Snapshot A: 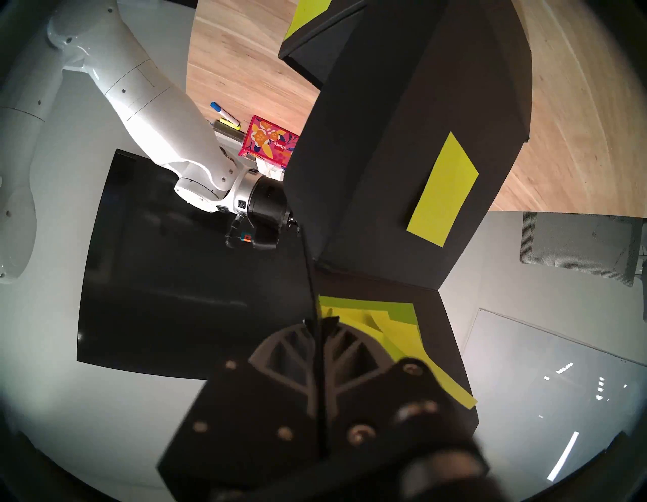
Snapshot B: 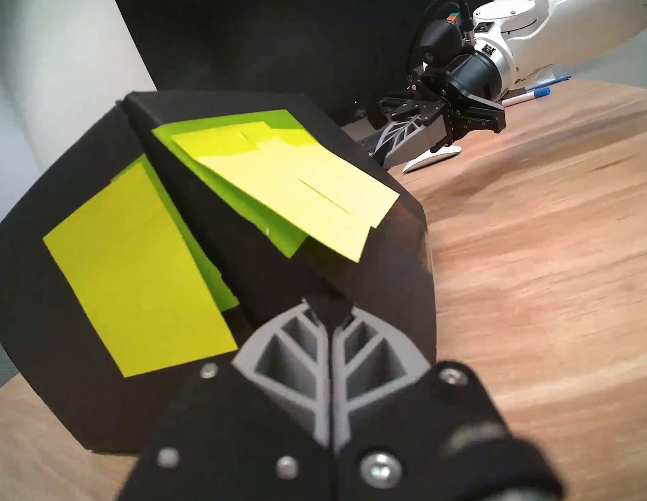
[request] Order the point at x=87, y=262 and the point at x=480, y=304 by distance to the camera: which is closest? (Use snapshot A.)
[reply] Looks like the point at x=87, y=262.
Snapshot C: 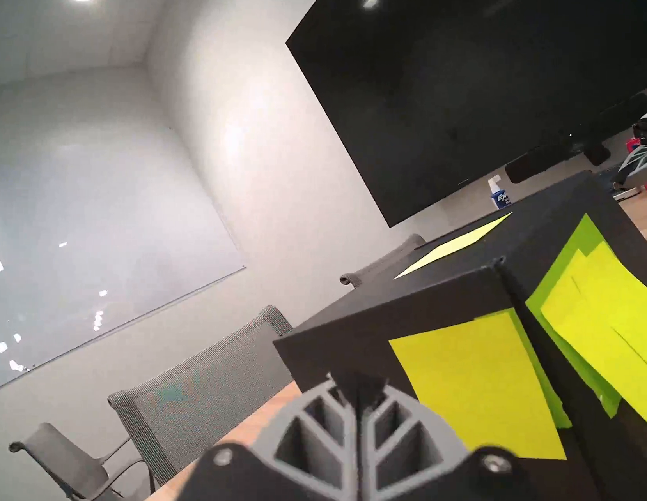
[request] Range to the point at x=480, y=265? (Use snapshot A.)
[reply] About 2.39m from the camera.
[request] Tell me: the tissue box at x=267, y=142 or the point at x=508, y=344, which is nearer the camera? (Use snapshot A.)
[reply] Going with the tissue box at x=267, y=142.
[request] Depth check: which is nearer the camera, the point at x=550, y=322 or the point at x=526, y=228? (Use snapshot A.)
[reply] It's the point at x=526, y=228.
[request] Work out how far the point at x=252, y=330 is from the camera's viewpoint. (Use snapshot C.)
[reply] Around 0.95m.
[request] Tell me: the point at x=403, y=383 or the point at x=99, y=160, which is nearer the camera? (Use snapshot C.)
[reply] It looks like the point at x=403, y=383 is nearer.
